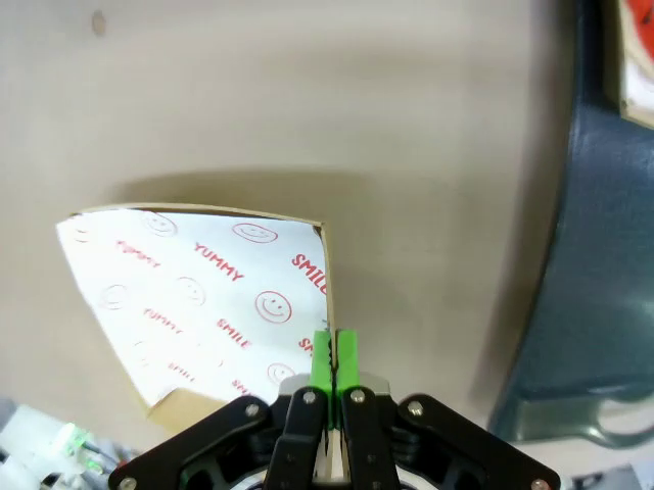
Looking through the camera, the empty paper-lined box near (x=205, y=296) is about 163 millimetres away.
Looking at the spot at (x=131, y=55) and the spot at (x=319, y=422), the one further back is the spot at (x=131, y=55).
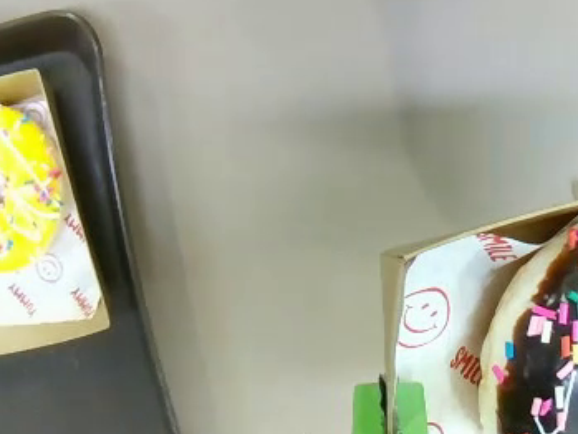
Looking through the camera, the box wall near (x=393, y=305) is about 137 millimetres away.
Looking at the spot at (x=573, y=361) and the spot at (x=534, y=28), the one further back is the spot at (x=534, y=28).
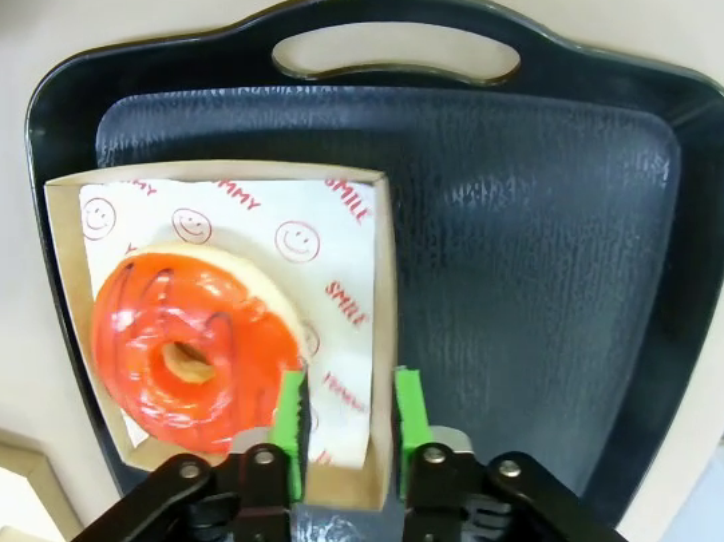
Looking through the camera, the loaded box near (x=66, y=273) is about 170 millimetres away.
